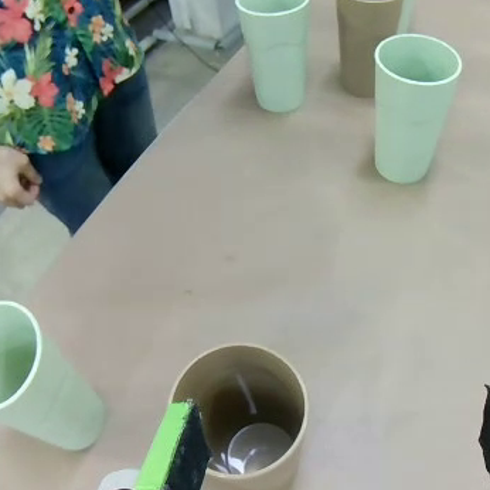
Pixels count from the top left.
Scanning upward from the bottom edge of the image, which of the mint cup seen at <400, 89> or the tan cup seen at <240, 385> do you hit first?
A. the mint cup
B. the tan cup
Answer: B.
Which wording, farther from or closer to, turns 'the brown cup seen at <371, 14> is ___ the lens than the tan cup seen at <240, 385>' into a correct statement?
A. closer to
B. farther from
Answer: B.
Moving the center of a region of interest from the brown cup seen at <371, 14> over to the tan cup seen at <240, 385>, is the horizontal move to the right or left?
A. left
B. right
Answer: A.
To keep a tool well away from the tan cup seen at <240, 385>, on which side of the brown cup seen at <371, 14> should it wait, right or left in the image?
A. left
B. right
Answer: B.
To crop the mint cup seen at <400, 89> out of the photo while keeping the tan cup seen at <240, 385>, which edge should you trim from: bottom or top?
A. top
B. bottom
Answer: A.
